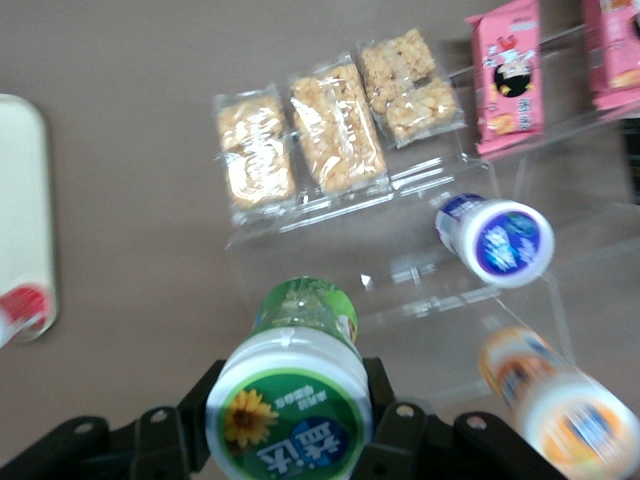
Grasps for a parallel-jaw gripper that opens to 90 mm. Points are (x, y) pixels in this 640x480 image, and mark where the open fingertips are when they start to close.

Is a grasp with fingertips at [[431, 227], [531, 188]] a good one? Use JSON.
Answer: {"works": true}

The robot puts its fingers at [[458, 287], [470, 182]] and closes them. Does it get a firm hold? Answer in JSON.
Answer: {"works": true}

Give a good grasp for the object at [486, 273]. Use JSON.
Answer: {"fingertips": [[465, 285], [517, 188]]}

